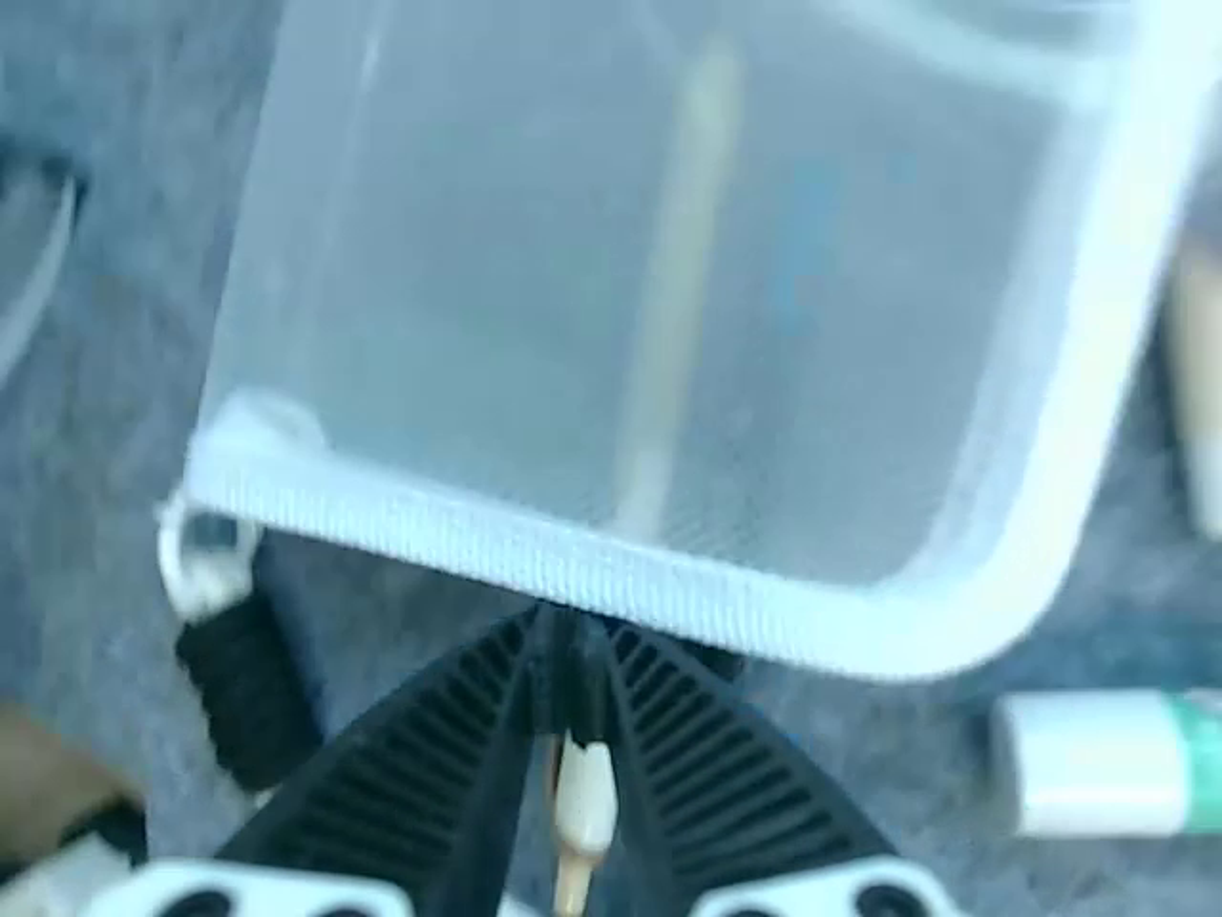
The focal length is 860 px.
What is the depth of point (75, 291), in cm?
16.6
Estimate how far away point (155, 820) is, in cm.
16.6
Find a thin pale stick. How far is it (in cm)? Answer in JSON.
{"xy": [583, 803], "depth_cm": 13.4}
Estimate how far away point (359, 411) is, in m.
0.16
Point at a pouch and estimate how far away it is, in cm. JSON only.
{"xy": [669, 323], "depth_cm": 14.6}
